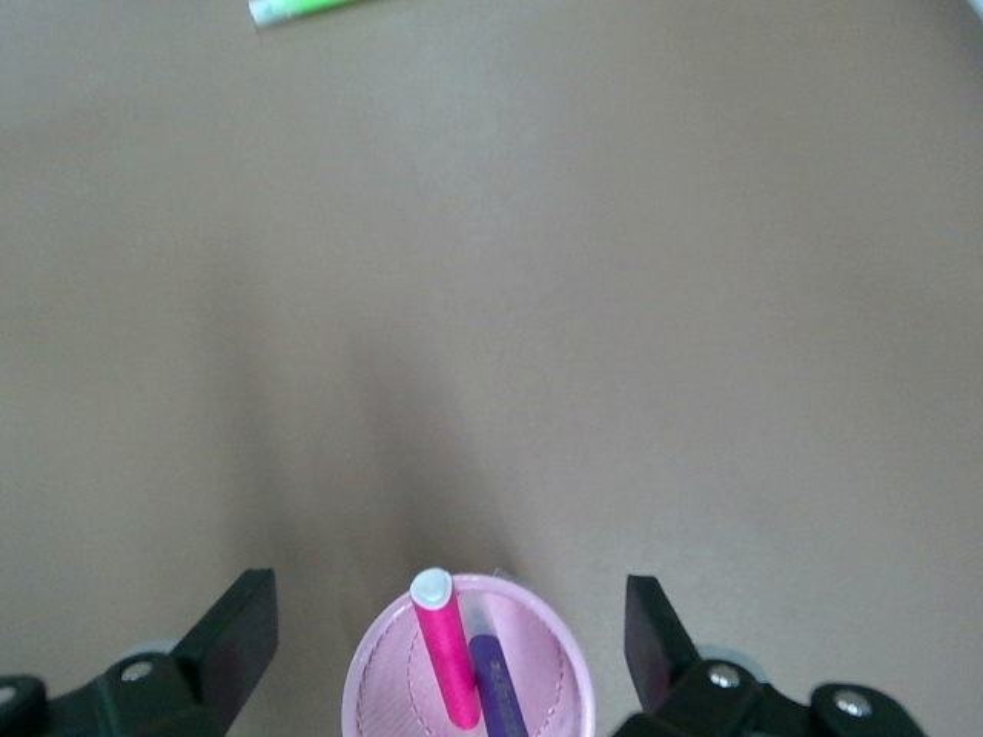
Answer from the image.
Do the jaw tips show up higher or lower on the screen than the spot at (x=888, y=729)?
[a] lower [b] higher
b
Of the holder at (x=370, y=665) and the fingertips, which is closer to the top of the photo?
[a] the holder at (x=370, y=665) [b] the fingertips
b
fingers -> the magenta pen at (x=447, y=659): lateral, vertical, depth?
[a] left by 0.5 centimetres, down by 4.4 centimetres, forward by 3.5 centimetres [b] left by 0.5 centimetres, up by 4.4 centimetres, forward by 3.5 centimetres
a
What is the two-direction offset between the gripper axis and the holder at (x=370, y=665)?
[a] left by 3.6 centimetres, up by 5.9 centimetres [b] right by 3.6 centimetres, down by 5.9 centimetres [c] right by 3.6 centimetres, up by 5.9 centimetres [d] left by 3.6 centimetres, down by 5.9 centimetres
d
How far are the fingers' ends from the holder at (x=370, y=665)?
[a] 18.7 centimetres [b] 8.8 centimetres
b
